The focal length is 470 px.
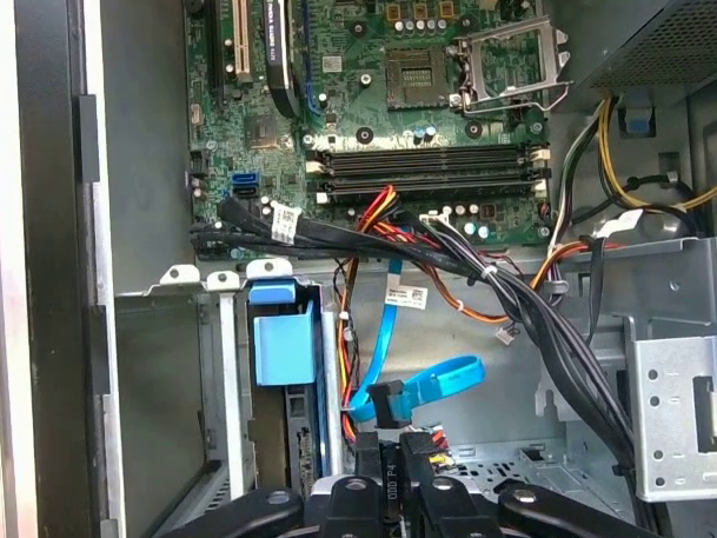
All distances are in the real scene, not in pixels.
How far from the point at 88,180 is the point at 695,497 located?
9.93 inches

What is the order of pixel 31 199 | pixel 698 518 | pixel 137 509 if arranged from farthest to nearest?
1. pixel 137 509
2. pixel 698 518
3. pixel 31 199

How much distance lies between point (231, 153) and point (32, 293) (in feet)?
0.607

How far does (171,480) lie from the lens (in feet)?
0.828

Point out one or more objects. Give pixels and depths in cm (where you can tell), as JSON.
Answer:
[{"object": "motherboard", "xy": [411, 93], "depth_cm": 32.2}, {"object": "small dark plug", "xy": [393, 467]}]

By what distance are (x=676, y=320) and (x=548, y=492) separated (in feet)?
0.433

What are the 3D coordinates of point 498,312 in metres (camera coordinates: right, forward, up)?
(0.098, 0.328, -0.031)

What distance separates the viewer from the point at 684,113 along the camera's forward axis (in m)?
0.333

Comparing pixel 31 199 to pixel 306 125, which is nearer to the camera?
pixel 31 199

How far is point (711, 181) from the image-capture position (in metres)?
0.316

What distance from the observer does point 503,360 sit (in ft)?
1.094

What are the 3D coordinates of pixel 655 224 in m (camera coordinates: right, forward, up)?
(0.165, 0.257, 0.025)

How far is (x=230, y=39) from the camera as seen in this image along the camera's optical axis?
31.8 cm

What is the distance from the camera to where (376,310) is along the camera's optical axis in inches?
12.96

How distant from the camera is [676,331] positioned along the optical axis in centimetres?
19.8

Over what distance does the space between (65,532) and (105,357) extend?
0.198 ft

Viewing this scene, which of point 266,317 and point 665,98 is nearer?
point 266,317

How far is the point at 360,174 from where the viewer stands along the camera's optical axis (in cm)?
31.4
